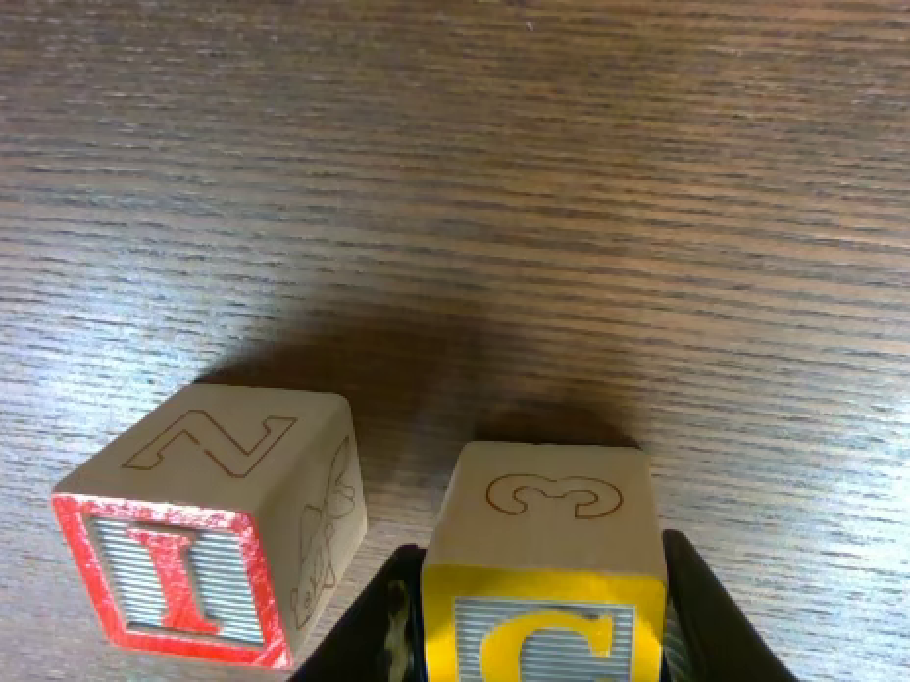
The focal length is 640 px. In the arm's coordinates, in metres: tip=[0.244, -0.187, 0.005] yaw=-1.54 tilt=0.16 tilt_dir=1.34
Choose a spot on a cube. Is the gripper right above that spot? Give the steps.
Cube: pixel (214, 520)
Where the gripper would land: (521, 578)
Gap right in the image ≈ -0.038 m
Gap up in the image ≈ 0.016 m
Image right, in the arm's axes = (cos(yaw), sin(yaw)) = (cos(-1.54), sin(-1.54)) = (0.031, -1.000)
Image up, in the arm's axes = (-sin(yaw), cos(yaw)) = (1.000, 0.031)
Move = gap right × image right + gap up × image up = -0.038 × (0.031, -1.000) + 0.016 × (1.000, 0.031) = (0.015, 0.038) m
Goal = tip + move = (0.244, -0.187) + (0.015, 0.038) = (0.259, -0.149) m
Distance to move = √(0.015² + 0.038²) = 0.041 m
Lined up (within 0.02 m)? 0.041 ≥ 0.02, so no
